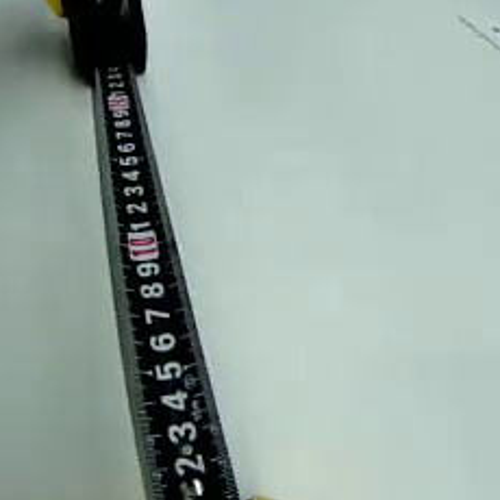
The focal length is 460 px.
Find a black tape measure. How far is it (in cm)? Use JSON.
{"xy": [188, 470], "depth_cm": 11.9}
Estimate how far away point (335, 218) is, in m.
0.186
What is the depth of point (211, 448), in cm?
12.2
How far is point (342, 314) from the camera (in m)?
0.162
